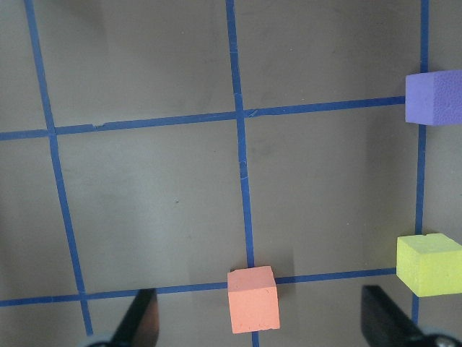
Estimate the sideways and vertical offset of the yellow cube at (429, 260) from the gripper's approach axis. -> right 23.0 cm, then down 7.7 cm
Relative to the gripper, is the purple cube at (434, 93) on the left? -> no
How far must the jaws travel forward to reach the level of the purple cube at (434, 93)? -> approximately 22.5 cm
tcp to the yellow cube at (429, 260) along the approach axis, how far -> approximately 24.7 cm
